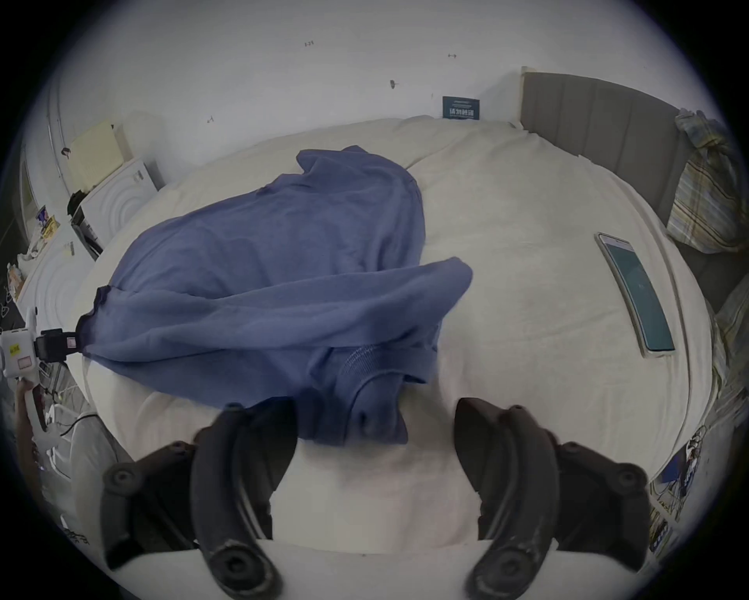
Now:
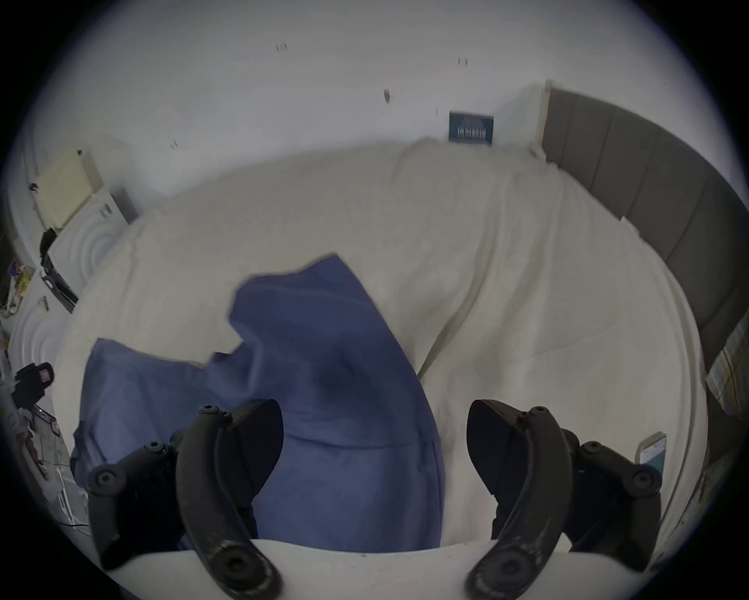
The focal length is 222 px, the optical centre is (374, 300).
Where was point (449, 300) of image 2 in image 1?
[423, 153]
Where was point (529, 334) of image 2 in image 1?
[472, 163]
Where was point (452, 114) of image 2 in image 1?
[445, 98]
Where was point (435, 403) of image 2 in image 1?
[415, 174]
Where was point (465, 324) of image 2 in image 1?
[431, 157]
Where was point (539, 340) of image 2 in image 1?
[479, 165]
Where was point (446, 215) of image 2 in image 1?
[427, 137]
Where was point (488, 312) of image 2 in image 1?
[446, 156]
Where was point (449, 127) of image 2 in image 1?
[443, 108]
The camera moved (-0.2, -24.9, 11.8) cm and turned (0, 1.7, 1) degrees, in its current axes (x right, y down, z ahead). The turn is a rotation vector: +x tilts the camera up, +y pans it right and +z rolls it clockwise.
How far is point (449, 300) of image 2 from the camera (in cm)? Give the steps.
In image 1: (423, 153)
Lens distortion: too large to triangulate
Depth ~ 20.1 cm
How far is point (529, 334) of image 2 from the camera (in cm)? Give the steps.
In image 1: (472, 163)
Lens distortion: too large to triangulate
Depth ~ 17.1 cm
